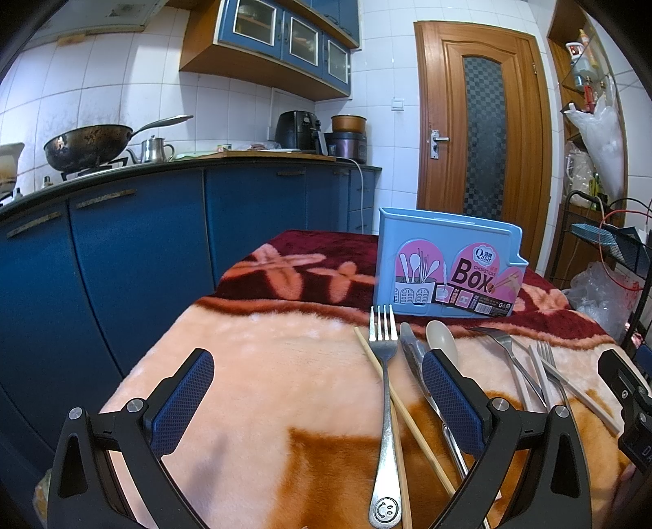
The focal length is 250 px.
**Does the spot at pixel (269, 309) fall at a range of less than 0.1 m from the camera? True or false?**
False

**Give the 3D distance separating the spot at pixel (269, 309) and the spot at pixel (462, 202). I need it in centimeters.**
142.5 cm

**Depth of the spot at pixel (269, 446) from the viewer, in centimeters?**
12.3 cm

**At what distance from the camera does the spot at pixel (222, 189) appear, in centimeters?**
65.9 cm

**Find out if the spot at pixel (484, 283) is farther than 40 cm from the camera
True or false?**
False

